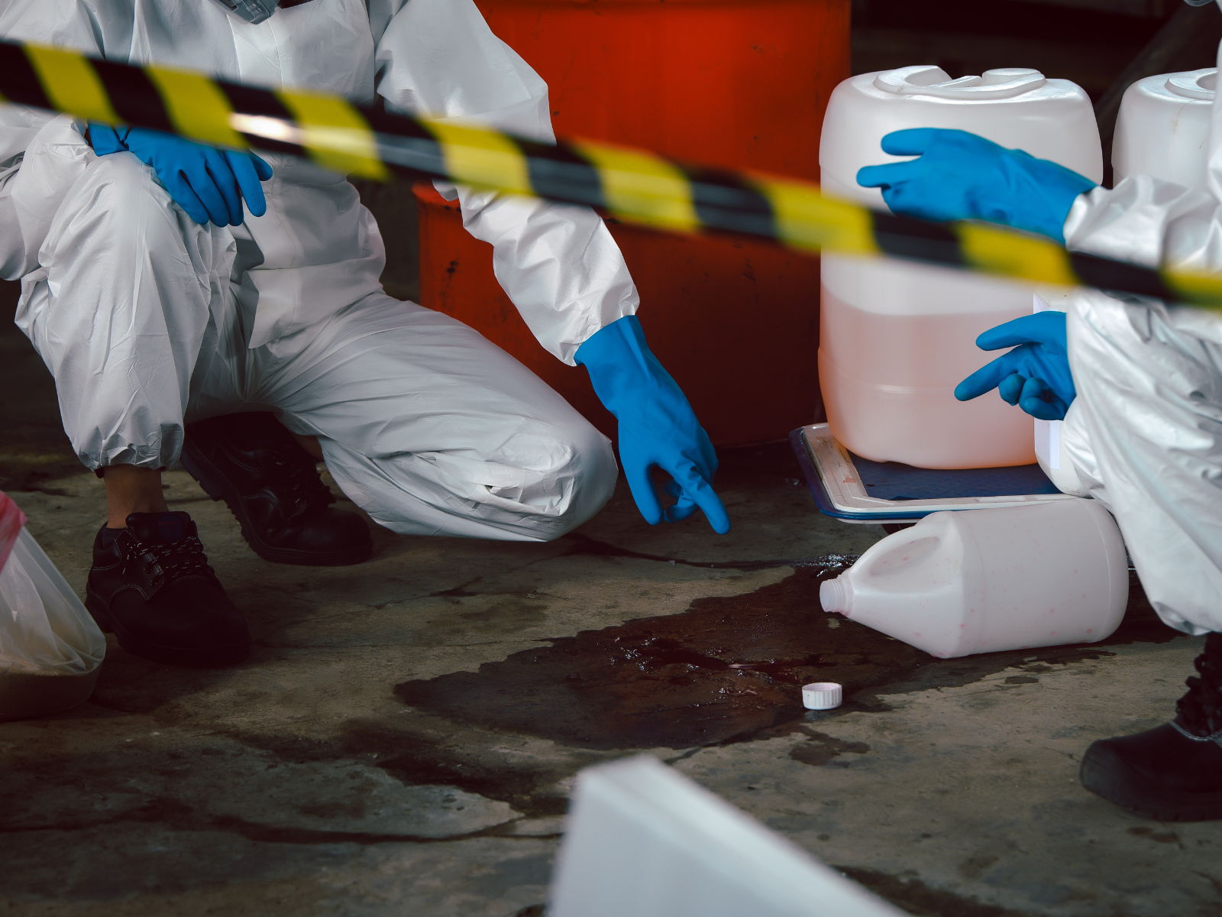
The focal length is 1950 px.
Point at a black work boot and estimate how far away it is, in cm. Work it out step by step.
Location: (274, 492)
Edges: (193, 423), (360, 562)
Apparent size = √((360 − 193)² + (562 − 423)²) = 217 px
Real size ≈ 24.3 cm
Distance = focal length × real size ÷ apparent size = 1950 × 24.3 ÷ 217 = 218.4 cm
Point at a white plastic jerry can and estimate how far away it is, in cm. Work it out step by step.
Location: (929, 305)
Edges: (900, 458), (962, 77)
Apparent size = √((962 − 900)² + (458 − 77)²) = 386 px
Real size ≈ 43.8 cm
Distance = focal length × real size ÷ apparent size = 1950 × 43.8 ÷ 386 = 221.3 cm
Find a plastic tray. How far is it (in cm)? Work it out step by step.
Location: (907, 484)
Edges: (802, 470), (1073, 499)
Apparent size = √((1073 − 802)² + (499 − 470)²) = 273 px
Real size ≈ 30.9 cm
Distance = focal length × real size ÷ apparent size = 1950 × 30.9 ÷ 273 = 220.7 cm
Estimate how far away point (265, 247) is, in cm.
209.9
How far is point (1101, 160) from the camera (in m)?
2.198
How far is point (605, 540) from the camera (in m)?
2.238
